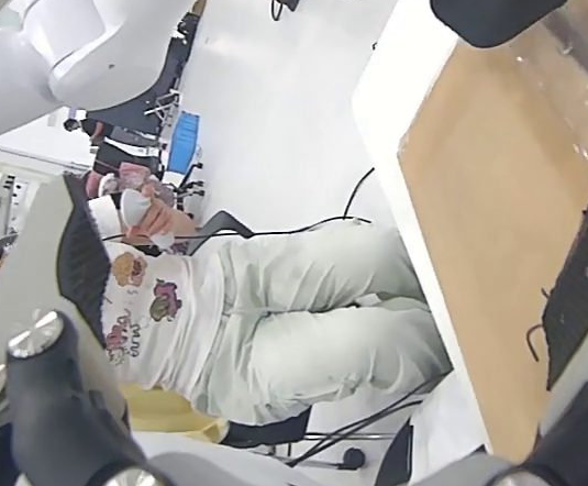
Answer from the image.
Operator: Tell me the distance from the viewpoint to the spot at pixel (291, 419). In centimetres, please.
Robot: 105.1 cm
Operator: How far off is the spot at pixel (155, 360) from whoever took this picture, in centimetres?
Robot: 106.6 cm
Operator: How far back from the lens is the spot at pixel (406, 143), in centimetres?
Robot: 28.3 cm
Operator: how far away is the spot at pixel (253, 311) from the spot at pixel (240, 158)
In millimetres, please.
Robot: 2625 mm
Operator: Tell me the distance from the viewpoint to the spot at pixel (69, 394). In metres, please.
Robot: 0.077 m
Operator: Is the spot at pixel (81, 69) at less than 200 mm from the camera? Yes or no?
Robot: no
